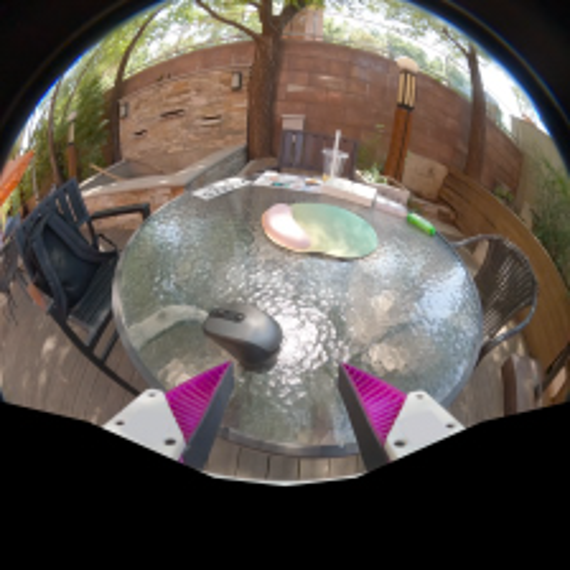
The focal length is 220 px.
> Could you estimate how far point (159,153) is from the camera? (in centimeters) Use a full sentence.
In camera coordinates, point (159,153) has a depth of 285.4 cm.
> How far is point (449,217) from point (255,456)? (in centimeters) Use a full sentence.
Point (449,217) and point (255,456) are 367.2 cm apart.
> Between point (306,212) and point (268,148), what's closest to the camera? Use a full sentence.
Point (306,212) and point (268,148) differ in depth, and the closer of them is point (306,212).
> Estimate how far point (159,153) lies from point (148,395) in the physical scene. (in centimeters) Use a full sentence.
Point (159,153) lies at a distance from point (148,395) of about 416.1 cm.
